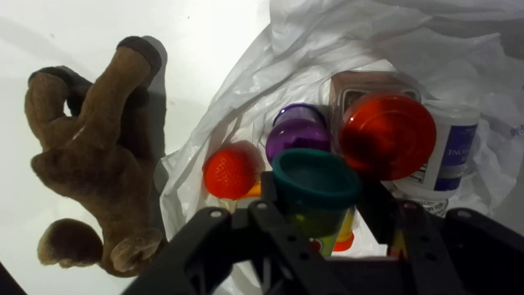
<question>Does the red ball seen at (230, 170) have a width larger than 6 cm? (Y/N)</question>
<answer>N</answer>
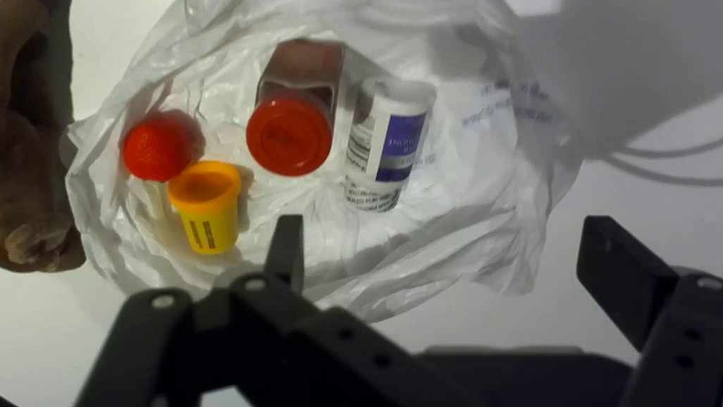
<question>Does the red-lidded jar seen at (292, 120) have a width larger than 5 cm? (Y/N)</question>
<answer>N</answer>
